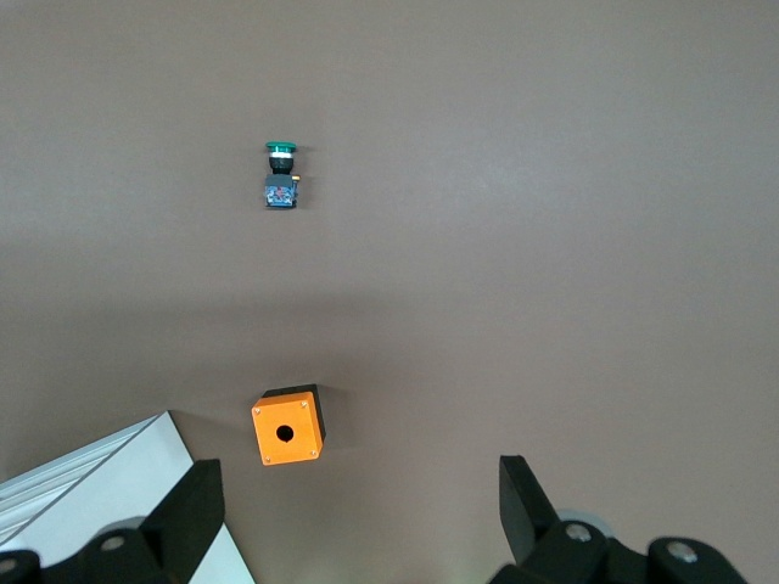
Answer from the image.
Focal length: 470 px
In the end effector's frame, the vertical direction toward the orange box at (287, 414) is down.
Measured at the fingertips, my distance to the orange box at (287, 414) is 0.441 m.
